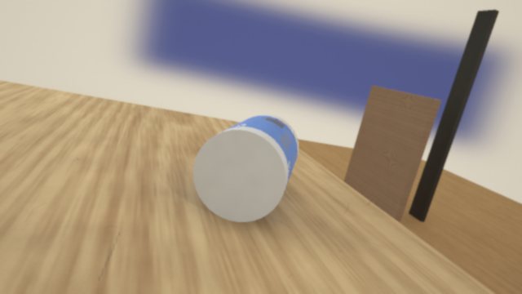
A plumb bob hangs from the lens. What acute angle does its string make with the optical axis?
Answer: 77°.
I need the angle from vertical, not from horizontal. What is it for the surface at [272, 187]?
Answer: 0°.
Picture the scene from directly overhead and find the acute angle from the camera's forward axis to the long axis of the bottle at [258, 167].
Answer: 7°.
